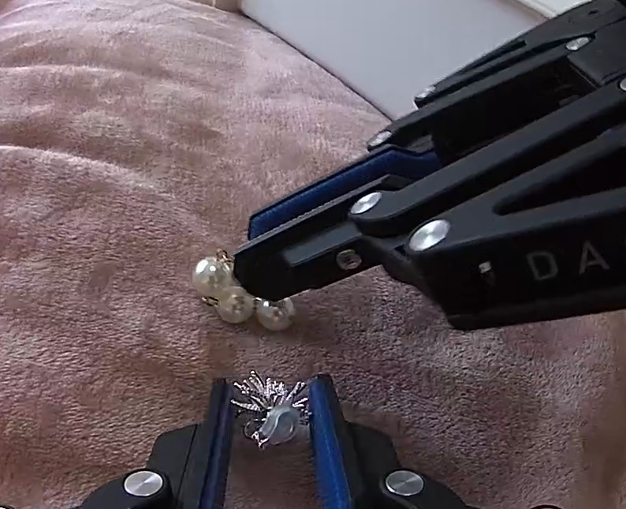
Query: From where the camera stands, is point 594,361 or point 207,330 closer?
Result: point 207,330
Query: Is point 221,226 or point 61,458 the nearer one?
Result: point 61,458
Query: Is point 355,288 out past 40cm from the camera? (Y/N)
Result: N
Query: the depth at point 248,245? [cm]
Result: 12.7cm
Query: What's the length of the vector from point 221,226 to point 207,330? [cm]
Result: 4.4cm
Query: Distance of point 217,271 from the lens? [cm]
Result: 14.0cm
